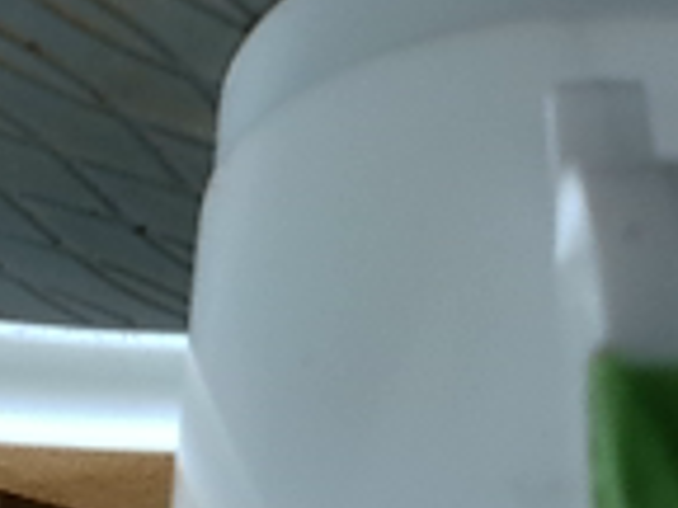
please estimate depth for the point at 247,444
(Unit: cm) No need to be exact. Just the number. 10
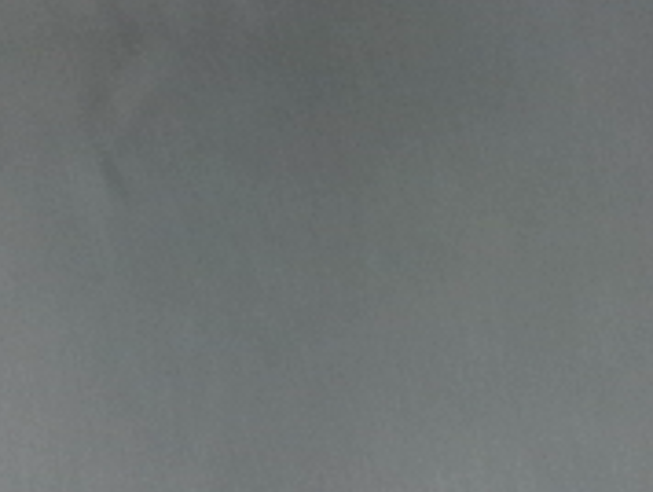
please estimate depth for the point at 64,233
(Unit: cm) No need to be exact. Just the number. 37
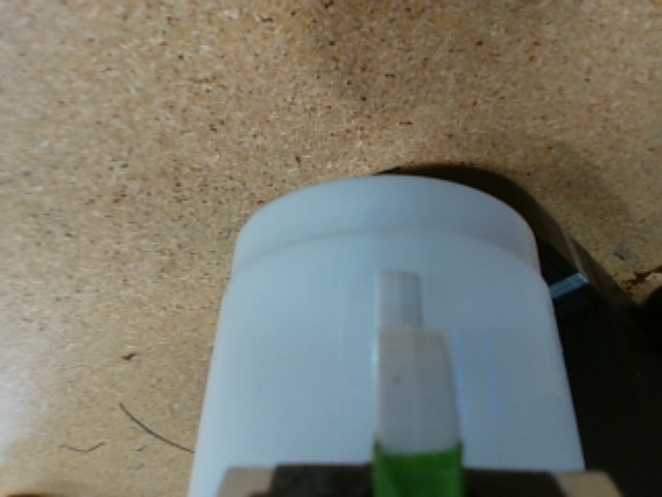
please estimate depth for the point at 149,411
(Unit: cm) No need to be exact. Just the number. 37
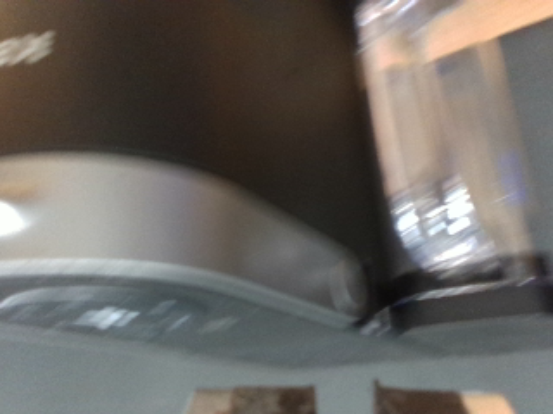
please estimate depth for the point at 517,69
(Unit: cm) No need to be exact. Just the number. 49
